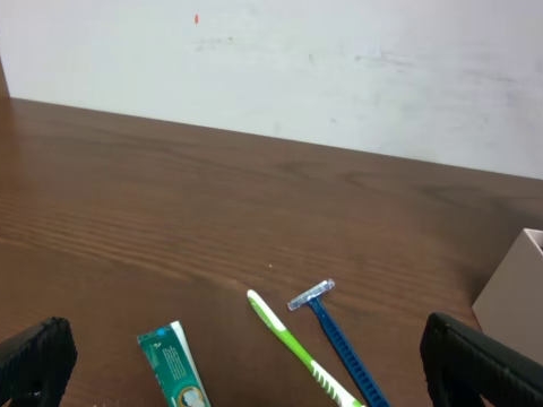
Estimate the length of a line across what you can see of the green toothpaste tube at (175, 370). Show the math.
Actual size ≈ 2.6 cm
Edges: (156, 378), (193, 363)
Apparent size = √((193 - 156)² + (378 - 363)²) = 40 px
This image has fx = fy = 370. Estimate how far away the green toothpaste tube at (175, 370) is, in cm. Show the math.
Depth = focal length · actual size / apparent size = 370 · 2.6 / 40 = 24.1 cm
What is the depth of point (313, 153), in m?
0.58
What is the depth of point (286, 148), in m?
0.58
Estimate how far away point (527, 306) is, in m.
0.26
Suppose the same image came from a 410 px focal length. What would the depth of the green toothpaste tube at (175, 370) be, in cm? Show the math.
Depth = focal length · actual size / apparent size = 410 · 2.6 / 40 = 26.6 cm
